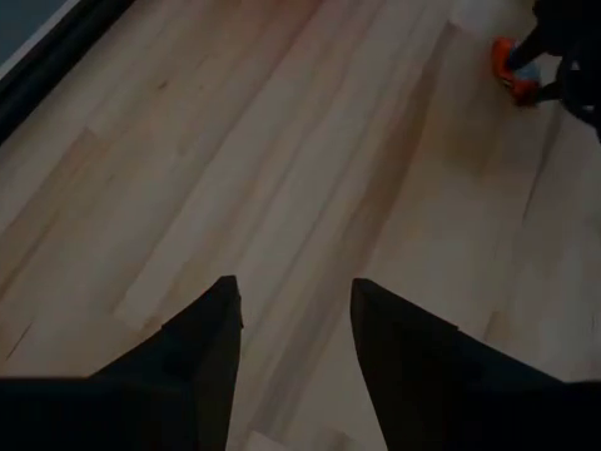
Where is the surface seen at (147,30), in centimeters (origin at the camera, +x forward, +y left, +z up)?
(32.7, 12.8, 16.2)

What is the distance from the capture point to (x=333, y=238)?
318 mm

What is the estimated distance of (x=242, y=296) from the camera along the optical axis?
11.23 inches

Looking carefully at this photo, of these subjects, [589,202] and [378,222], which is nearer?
[378,222]

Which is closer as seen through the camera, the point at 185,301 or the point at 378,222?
the point at 185,301

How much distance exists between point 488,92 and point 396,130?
0.387 feet

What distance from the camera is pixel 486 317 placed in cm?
33.5

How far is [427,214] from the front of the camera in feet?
1.14

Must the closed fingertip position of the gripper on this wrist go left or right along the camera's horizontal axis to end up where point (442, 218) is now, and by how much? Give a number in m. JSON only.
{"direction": "right", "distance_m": 0.118}

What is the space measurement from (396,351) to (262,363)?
0.21m

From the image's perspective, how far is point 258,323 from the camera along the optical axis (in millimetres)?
283

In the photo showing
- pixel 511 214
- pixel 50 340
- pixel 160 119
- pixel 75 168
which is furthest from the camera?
pixel 511 214

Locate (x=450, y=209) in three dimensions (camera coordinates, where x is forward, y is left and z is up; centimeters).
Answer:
(35.6, -12.6, 1.3)

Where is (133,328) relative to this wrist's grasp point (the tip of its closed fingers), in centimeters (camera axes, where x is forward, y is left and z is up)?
(14.9, 11.1, -4.8)

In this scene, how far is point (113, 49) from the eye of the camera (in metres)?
0.31

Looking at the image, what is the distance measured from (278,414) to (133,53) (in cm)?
29.6

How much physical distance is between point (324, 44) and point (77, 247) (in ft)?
0.90

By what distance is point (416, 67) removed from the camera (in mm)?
394

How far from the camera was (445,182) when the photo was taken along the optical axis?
36.3 cm

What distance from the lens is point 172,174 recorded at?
0.30 meters

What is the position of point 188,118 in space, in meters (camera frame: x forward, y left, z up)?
(0.314, 0.089, 0.085)

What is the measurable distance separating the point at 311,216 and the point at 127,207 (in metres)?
0.14

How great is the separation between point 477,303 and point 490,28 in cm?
29.0

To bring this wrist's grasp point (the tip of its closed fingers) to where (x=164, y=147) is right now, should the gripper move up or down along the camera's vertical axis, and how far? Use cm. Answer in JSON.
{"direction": "up", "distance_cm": 8.0}

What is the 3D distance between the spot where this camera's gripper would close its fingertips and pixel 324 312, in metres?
0.20

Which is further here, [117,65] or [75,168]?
[117,65]

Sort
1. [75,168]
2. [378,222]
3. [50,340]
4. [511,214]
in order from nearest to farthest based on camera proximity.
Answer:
1. [50,340]
2. [75,168]
3. [378,222]
4. [511,214]
